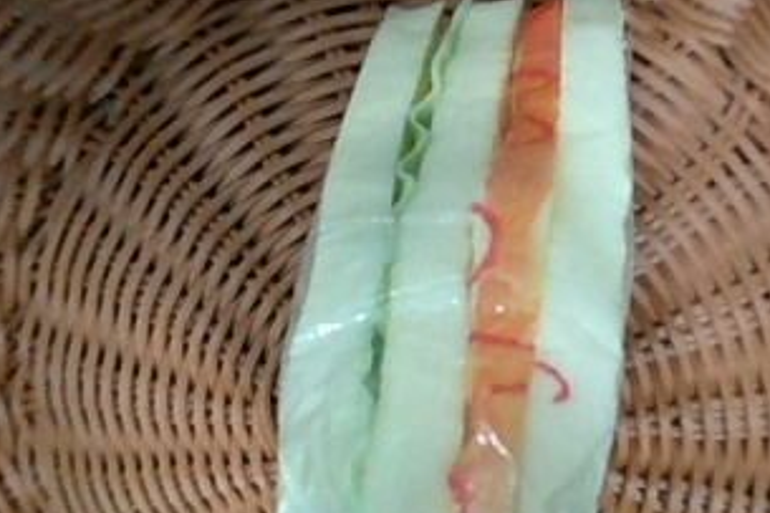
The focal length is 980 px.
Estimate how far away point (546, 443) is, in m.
0.136
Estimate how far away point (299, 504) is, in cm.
13.5
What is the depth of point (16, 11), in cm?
20.3
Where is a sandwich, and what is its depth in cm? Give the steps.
Location: (460, 375)
Edge pixels: (281, 393), (613, 421)
Size in pixels = √((613 - 281)² + (421 - 393)²) = 333 px
True size ≈ 4.8 cm
Distance = focal length × true size / size in pixels = 980 × 4.8 / 333 = 14.1 cm
